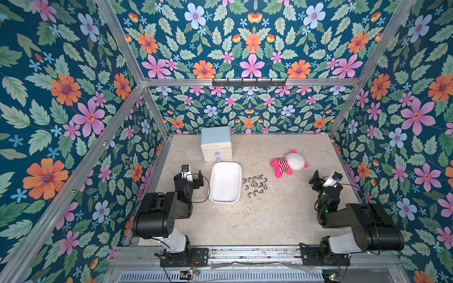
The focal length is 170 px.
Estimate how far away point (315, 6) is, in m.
0.70
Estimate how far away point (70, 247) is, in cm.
58.0
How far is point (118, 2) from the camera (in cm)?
69.6
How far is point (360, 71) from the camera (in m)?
0.92
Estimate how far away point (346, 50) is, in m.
0.84
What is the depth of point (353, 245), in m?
0.52
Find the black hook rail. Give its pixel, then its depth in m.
(228, 83), 0.955 m
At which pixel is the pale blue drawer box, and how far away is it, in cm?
(216, 143), 99.1 cm
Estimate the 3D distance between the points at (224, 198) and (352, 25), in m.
1.00
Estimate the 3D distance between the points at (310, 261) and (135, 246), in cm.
78.7
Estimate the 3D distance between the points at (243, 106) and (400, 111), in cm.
75.9
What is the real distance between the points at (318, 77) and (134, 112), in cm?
101.4
